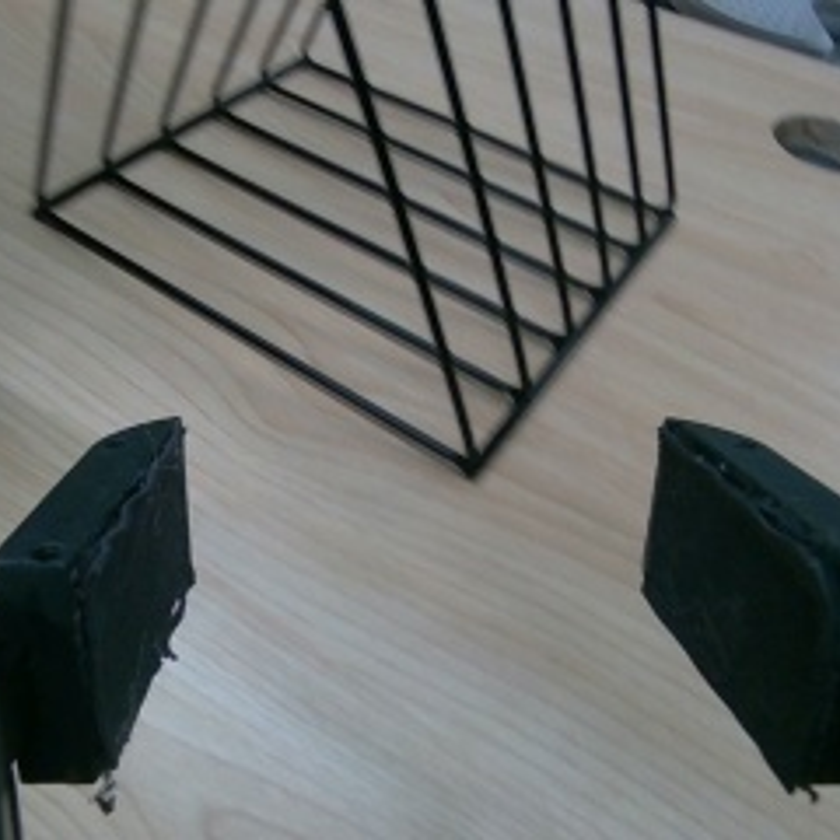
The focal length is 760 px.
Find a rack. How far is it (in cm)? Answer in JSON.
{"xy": [386, 285], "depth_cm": 26.9}
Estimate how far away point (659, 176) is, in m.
0.323
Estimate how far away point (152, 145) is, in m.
0.311
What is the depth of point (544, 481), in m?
0.221
